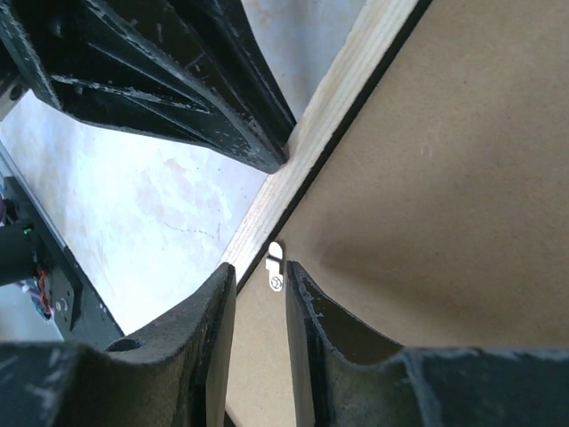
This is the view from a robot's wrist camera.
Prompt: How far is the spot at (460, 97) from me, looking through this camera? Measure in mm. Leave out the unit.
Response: 110

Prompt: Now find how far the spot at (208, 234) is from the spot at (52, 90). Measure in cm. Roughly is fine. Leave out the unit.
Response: 12

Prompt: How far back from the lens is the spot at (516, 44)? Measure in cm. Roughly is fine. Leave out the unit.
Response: 10

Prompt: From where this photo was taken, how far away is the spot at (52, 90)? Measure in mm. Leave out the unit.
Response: 117

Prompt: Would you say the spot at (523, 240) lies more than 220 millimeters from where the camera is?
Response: Nope

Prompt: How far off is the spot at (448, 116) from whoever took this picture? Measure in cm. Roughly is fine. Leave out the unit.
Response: 11

